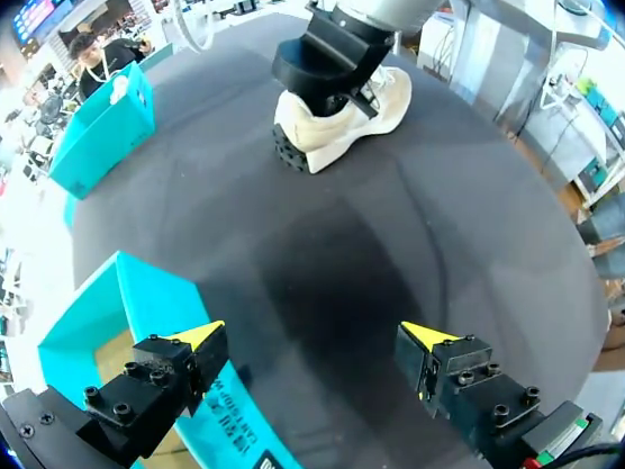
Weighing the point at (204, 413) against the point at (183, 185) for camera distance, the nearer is the point at (204, 413).
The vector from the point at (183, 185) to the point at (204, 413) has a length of 352 millimetres.
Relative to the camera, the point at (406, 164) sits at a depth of 337 millimetres.
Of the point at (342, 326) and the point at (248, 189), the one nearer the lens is the point at (342, 326).
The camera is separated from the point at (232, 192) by 347 millimetres.
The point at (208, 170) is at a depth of 372 millimetres.
